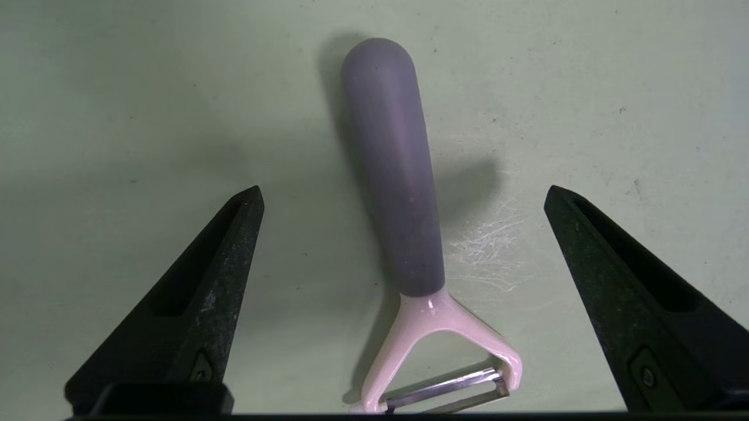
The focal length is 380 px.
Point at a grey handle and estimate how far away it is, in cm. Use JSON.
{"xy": [378, 72], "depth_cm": 11.0}
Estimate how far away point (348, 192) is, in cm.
13.9
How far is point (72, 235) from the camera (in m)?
0.128
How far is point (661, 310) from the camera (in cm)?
7.2
